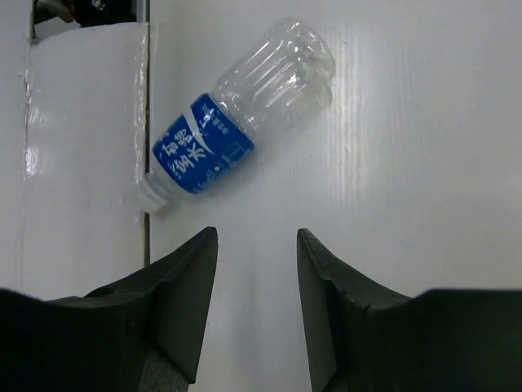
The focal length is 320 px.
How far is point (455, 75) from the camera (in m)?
0.284
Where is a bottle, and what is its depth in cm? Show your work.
Position in the image: (276, 86)
Endpoints: (147, 211), (324, 43)
Apparent span = sqrt((324 - 147)**2 + (211 - 43)**2) = 244 px
Actual span ~ 23.0 cm
Depth = focal length * actual span / apparent span = 320 * 23.0 / 244 = 30.2 cm
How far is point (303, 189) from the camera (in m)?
0.301
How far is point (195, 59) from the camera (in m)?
0.330
